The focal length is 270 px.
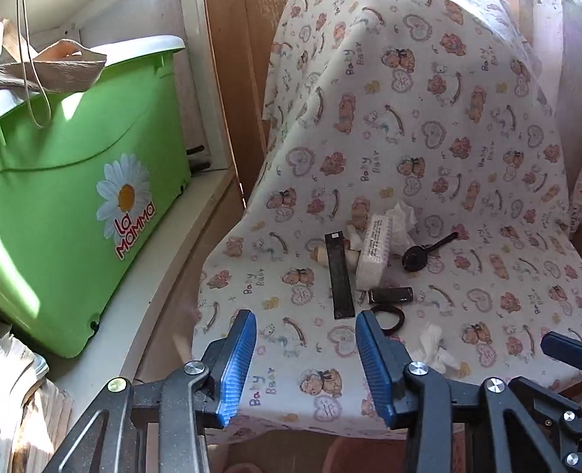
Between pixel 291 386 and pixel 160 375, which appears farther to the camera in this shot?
pixel 160 375

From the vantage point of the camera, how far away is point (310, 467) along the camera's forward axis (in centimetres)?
42.5

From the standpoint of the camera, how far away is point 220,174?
19.68 inches

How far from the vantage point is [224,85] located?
1.864 feet

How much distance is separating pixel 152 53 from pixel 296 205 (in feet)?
0.92

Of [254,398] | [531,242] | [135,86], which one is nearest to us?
[254,398]

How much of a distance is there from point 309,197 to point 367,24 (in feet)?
0.71

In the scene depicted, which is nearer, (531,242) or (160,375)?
(160,375)

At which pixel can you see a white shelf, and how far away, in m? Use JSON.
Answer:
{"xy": [160, 269], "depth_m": 0.317}

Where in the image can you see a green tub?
(64, 199)

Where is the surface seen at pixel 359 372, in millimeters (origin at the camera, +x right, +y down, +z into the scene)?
(61, 122, 216)

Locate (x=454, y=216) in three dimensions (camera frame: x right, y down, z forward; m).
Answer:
(0.232, -0.030, 0.333)

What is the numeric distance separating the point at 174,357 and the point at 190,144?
1.252ft

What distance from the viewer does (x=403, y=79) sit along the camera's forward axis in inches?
9.59

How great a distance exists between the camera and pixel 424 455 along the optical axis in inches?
1.58

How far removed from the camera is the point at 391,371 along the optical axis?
0.243 ft

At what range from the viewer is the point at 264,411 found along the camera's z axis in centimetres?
19.9

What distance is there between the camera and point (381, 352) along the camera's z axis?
8.5 cm

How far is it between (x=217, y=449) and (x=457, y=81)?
2.327ft
